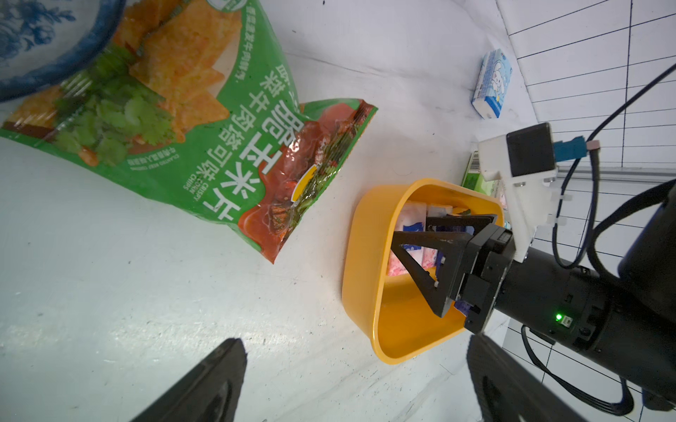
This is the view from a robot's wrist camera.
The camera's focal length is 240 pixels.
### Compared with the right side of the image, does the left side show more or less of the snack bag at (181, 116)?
More.

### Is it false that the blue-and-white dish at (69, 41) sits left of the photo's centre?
No.

